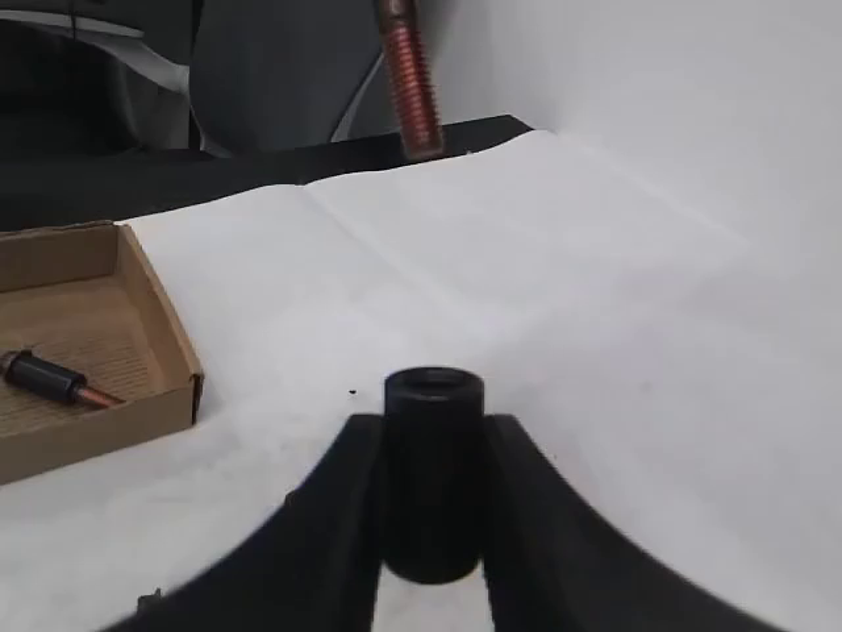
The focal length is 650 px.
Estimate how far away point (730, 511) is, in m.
0.401
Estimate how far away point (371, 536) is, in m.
0.099
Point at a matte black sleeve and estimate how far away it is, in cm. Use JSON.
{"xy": [432, 495], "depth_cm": 10.7}
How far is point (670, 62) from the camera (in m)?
0.705
